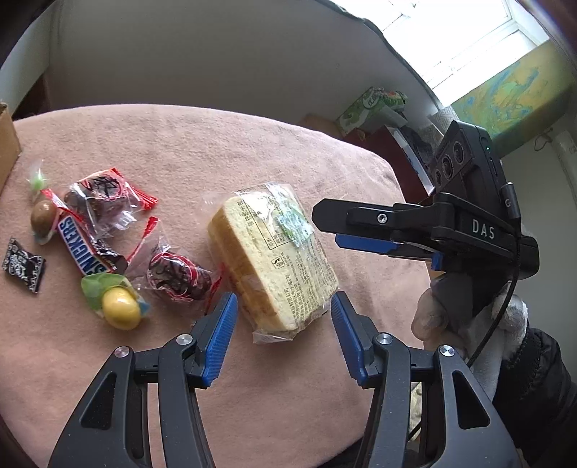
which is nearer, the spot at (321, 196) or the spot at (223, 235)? spot at (223, 235)
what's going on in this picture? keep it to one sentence a black gripper is over a table with a plastic-wrapped item in ribbed brown paper and several small things in shiny or clear wrappers next to it.
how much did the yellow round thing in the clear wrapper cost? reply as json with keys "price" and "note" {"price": null, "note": "can't tell the price from the photo"}
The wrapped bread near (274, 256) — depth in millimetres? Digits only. 148
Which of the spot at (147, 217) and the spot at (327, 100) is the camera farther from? spot at (327, 100)
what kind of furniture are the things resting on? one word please table
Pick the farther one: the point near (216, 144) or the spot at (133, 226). point near (216, 144)
